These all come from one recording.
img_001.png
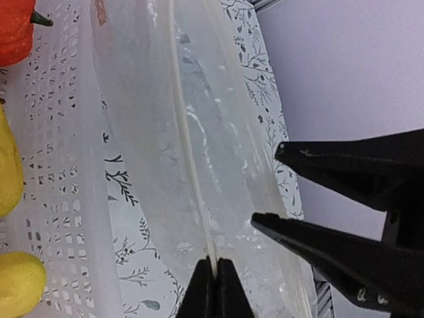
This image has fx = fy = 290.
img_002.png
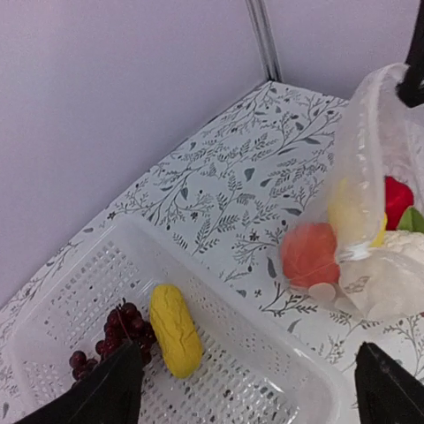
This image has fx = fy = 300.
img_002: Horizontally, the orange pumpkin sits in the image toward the right.
